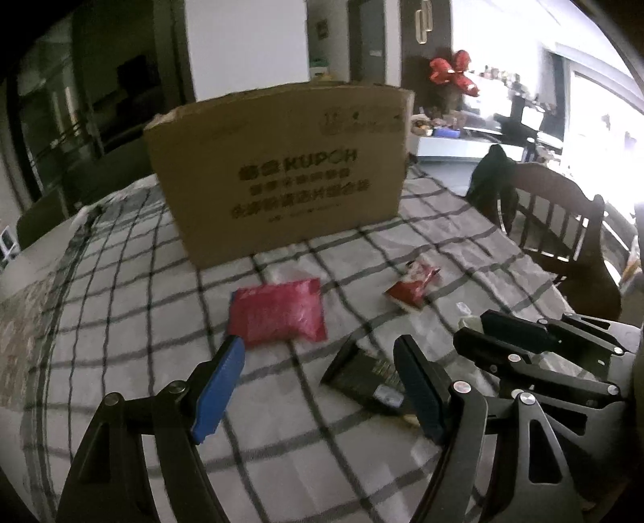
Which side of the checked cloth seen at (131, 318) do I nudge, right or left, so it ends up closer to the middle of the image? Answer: left
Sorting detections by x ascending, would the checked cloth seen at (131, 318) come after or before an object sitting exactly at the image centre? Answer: before
